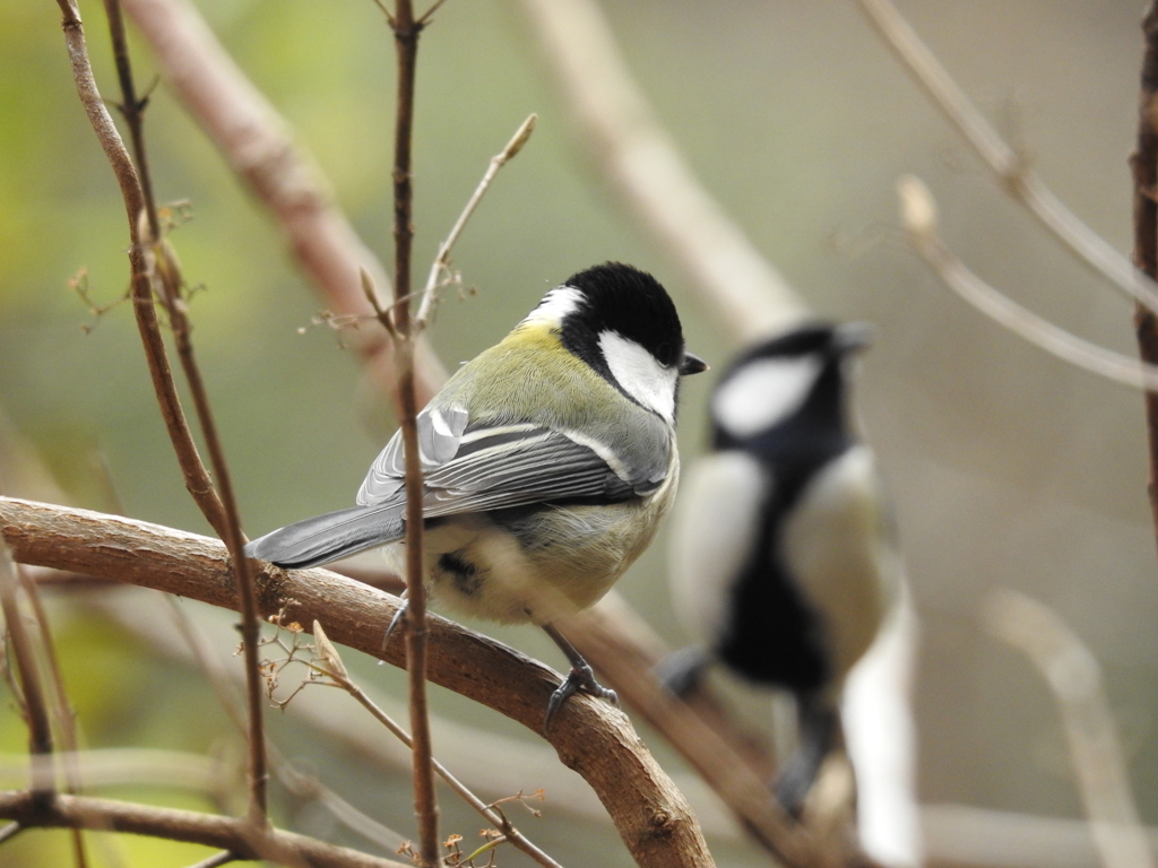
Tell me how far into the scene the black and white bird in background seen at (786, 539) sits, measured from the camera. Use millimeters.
Roughly 372 mm.
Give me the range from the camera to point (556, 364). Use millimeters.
Roughly 277 mm.
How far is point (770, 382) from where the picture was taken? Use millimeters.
Roughly 394 mm.
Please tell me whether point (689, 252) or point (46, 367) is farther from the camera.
Point (689, 252).
